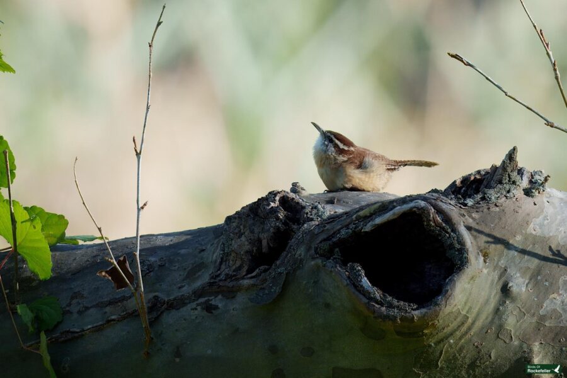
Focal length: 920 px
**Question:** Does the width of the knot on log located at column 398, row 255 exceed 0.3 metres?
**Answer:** no

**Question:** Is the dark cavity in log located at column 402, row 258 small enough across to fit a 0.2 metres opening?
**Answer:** yes

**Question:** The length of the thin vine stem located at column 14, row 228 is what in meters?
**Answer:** about 0.157 metres

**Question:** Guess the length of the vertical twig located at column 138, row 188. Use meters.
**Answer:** about 0.339 metres

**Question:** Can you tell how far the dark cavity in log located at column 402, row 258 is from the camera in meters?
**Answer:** about 0.910 metres

